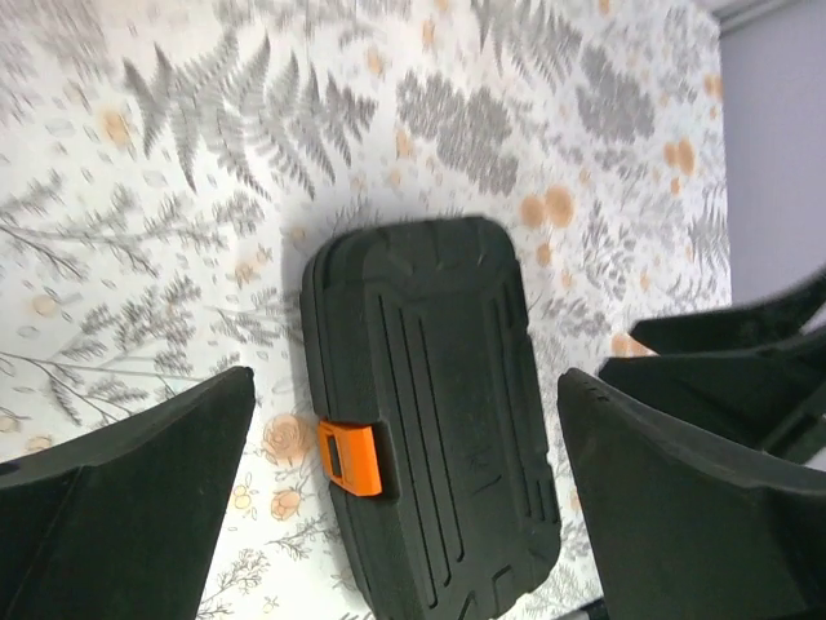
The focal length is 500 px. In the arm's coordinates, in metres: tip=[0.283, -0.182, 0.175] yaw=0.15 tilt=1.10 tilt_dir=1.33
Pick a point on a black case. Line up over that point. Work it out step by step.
Black case: pixel (414, 313)
Spot straight below the gripper: (231, 371)
Gap right in the picture ≈ 0.078 m
Gap up in the picture ≈ 0.032 m
Picture right, in the arm's axes = (cos(yaw), sin(yaw)) = (cos(0.15), sin(0.15)) = (0.989, 0.149)
Picture up, in the arm's axes = (-sin(yaw), cos(yaw)) = (-0.149, 0.989)
Move = gap right × picture right + gap up × picture up = 0.078 × (0.989, 0.149) + 0.032 × (-0.149, 0.989) = (0.072, 0.043) m
New position = tip + move = (0.283, -0.182) + (0.072, 0.043) = (0.355, -0.139) m
Length of the move = √(0.072² + 0.043²) = 0.084 m
Lined up to begin with (within 0.02 m)? 0.084 ≥ 0.02, so no
